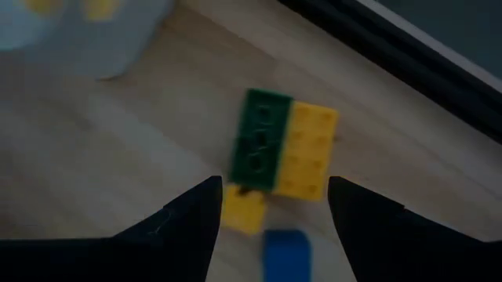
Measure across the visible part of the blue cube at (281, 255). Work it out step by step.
Real size ≈ 3.1 cm
Edge pixels: (263, 255), (311, 255)
Size in pixels = 311 - 263 = 48 px
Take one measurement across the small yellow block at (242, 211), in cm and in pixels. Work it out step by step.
Real size ≈ 2.4 cm
Edge pixels: (240, 231), (245, 193)
Size in pixels = √((245 - 240)² + (231 - 193)²) = 38 px
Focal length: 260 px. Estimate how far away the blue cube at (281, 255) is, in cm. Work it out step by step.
Distance = focal length × real size / size in pixels = 260 × 3.1 / 48 = 16.8 cm
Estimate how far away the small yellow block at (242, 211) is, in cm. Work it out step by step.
Distance = focal length × real size / size in pixels = 260 × 2.4 / 38 = 16.4 cm
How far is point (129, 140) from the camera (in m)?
0.195
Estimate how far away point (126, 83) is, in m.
0.196
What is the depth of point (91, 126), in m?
0.196
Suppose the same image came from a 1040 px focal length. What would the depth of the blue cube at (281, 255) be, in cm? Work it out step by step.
Distance = focal length × real size / size in pixels = 1040 × 3.1 / 48 = 67.2 cm
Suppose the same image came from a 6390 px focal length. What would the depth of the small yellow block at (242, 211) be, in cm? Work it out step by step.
Distance = focal length × real size / size in pixels = 6390 × 2.4 / 38 = 403.6 cm
